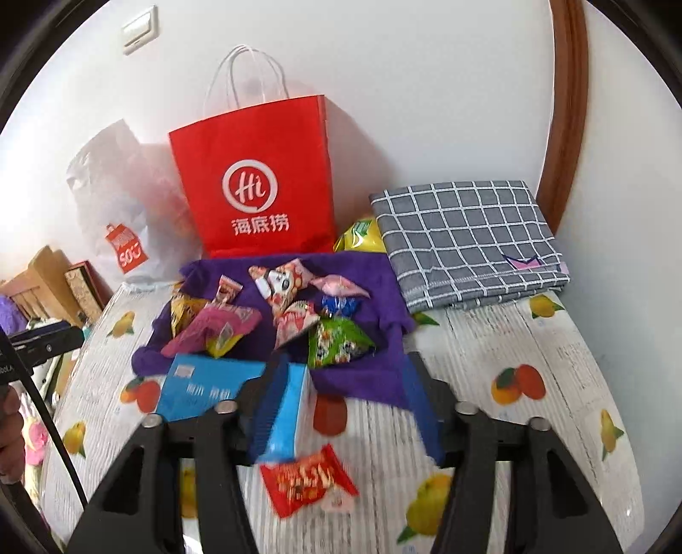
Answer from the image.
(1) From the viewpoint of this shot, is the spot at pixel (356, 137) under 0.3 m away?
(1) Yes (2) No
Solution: (2) No
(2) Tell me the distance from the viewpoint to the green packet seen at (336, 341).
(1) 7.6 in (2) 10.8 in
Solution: (2) 10.8 in
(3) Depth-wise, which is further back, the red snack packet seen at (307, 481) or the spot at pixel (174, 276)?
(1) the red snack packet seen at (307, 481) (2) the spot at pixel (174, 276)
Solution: (2) the spot at pixel (174, 276)
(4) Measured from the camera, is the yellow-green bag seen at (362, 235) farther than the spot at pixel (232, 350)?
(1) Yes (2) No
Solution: (1) Yes
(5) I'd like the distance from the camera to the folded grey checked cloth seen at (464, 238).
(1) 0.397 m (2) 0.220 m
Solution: (1) 0.397 m
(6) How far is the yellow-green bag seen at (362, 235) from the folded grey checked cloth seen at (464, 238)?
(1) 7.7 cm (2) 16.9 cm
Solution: (2) 16.9 cm
